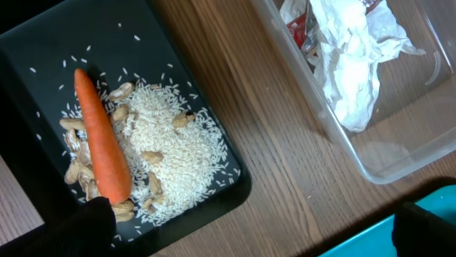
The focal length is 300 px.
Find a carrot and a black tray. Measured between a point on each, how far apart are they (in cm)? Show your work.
Carrot: at (107, 158), depth ~ 28.1 cm
Black tray: at (39, 24), depth ~ 29.1 cm
Difference in the image plane ~ 15.1 cm
Depth difference = 29.1 - 28.1 = 1.0 cm
Distance = sqrt(difference in the image plane**2 + depth difference**2) = sqrt(15.1**2 + 1.0**2) = 15.1 cm
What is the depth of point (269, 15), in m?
0.24
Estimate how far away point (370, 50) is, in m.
0.27
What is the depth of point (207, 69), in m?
0.31
